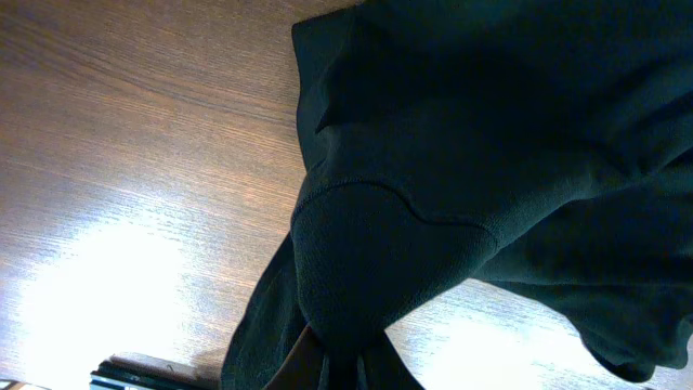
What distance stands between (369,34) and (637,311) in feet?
1.266

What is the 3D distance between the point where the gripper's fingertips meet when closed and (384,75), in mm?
261

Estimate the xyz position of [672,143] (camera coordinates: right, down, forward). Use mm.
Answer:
(290, -47, 310)

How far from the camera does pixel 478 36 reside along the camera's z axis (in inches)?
12.48

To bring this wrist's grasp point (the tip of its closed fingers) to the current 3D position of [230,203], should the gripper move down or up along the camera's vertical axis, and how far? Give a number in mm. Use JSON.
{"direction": "up", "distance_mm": 26}

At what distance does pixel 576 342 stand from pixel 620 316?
0.054 m

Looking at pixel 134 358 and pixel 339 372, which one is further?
pixel 134 358

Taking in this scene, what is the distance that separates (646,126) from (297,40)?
32.8 cm

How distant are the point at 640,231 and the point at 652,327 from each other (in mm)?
103

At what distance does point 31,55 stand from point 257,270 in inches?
12.07

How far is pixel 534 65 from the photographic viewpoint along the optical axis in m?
0.318

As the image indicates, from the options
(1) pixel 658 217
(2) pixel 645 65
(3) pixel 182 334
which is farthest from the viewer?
(3) pixel 182 334

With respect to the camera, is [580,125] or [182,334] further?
[182,334]

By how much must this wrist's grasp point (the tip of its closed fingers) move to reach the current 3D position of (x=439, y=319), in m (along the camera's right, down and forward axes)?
(0.101, 0.102, 0.291)

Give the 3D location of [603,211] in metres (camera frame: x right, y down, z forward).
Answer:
(0.255, 0.016, 0.346)

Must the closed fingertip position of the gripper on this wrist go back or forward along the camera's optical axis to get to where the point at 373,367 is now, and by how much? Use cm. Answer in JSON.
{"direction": "back", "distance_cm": 3.4}

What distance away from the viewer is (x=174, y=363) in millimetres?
415

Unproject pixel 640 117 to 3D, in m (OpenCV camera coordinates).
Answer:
(0.265, -0.071, 0.315)

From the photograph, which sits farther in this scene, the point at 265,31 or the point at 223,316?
the point at 223,316

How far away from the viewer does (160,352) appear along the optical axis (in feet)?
1.351

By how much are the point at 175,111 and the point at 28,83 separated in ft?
0.495

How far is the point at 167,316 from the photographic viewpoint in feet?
1.314

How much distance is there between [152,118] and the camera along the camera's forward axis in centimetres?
35.0

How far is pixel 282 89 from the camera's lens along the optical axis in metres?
0.338

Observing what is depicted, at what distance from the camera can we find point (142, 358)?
1.361 ft

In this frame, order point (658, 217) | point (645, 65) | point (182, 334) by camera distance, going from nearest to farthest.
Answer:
point (645, 65), point (658, 217), point (182, 334)

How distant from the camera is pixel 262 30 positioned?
0.327m
